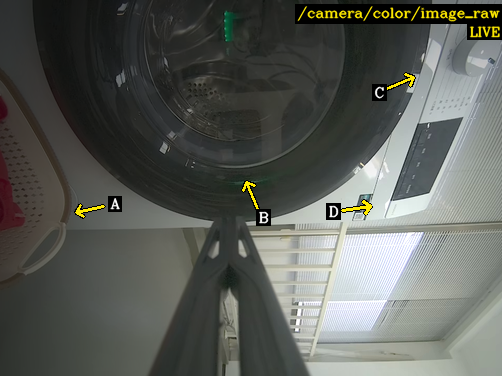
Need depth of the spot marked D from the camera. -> 48.2 centimetres.
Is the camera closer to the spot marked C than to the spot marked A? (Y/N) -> Y.
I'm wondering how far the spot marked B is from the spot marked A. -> 36.6 centimetres.
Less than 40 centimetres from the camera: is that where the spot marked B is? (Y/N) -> N.
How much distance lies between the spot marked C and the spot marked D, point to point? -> 22.2 centimetres.
